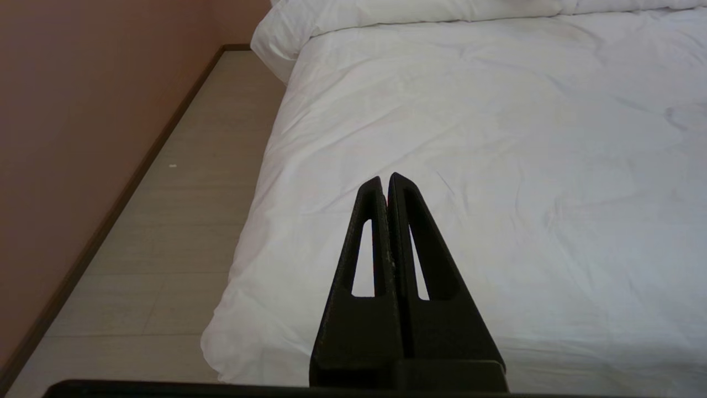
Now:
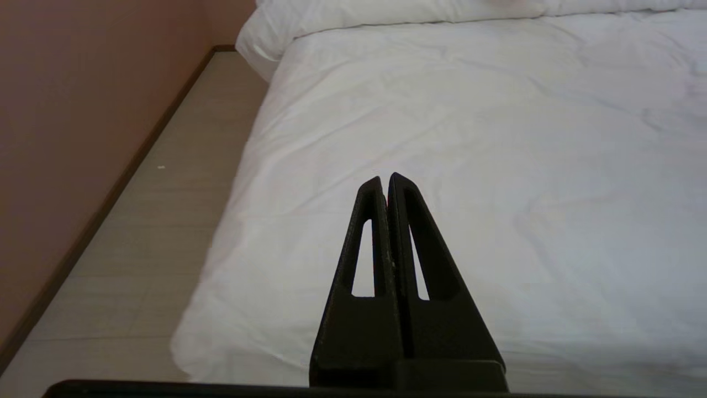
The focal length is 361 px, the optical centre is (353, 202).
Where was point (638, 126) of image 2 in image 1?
[662, 126]
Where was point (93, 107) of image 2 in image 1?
[107, 106]
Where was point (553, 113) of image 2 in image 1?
[575, 112]
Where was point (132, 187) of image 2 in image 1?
[145, 185]
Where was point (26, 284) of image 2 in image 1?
[44, 281]
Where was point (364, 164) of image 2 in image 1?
[389, 163]
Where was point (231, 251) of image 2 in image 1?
[261, 249]
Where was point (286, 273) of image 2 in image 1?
[316, 271]
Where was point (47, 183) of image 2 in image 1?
[64, 181]
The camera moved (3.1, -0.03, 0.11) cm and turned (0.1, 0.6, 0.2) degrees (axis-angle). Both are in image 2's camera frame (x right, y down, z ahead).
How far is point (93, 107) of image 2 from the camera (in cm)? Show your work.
In image 1: (107, 106)
Lens distortion: small
Corrected for the turn = (107, 106) rotated by (-0.1, -0.6, -0.2) degrees = (101, 107)
Shift in x = 101 - 93 = 8 px, too small to triangulate
Depth ≈ 128.2 cm
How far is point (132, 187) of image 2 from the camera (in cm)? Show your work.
In image 1: (145, 185)
Lens distortion: small
Corrected for the turn = (145, 185) rotated by (-0.1, -0.6, -0.2) degrees = (140, 186)
Shift in x = 140 - 132 = 8 px, too small to triangulate
Depth ≈ 141.6 cm
